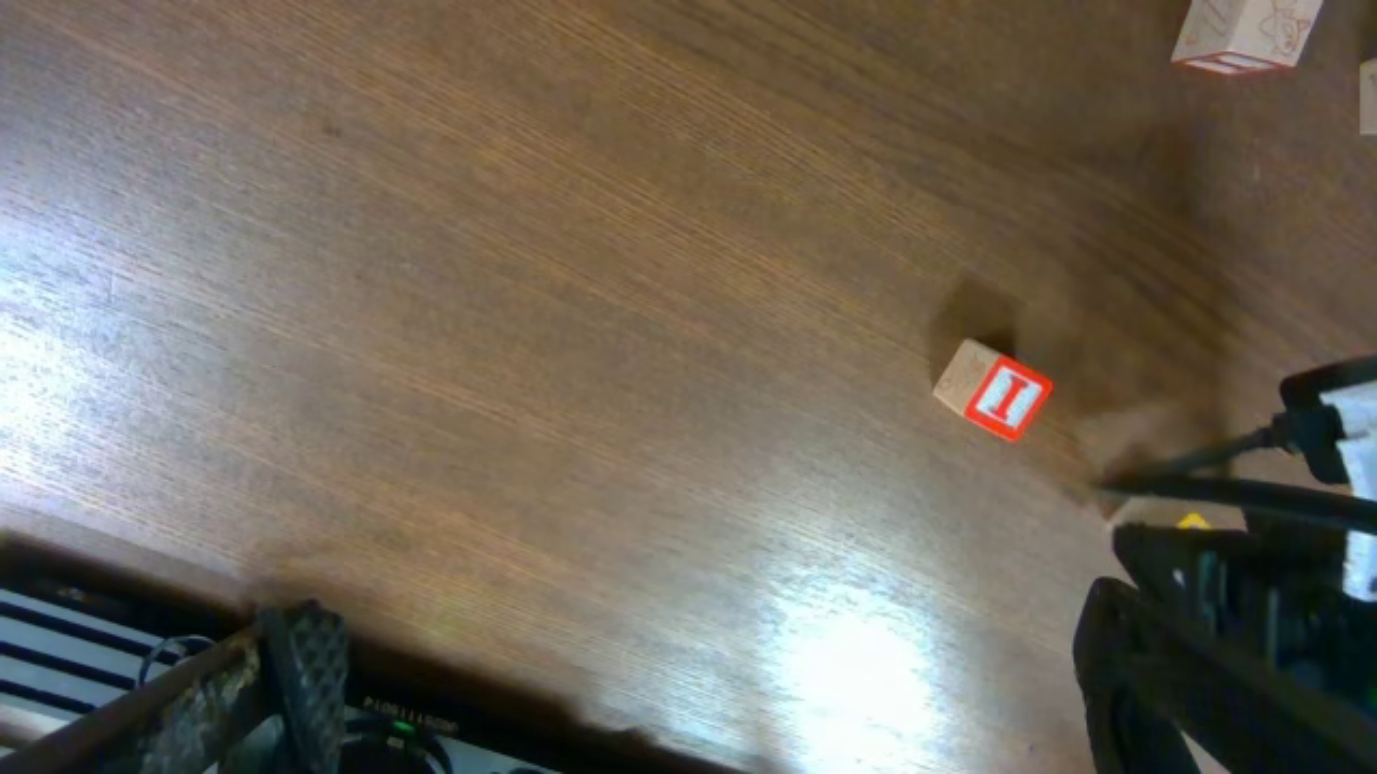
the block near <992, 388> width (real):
1.6 inches.
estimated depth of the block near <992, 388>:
11.5 inches.
